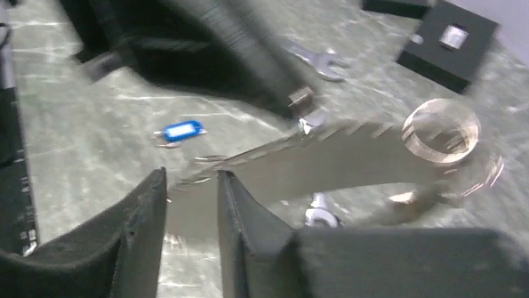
Is the silver spanner at (322, 60) within a radius of 26 cm around the gripper fingertips? Return a boolean.
false
How far must I push the gripper forward so the fingertips line up with the blue-tagged key? Measure in centimetres.
21.6 cm more.
Left or right of the claw is the blue-tagged key?
Left, judging by the image.
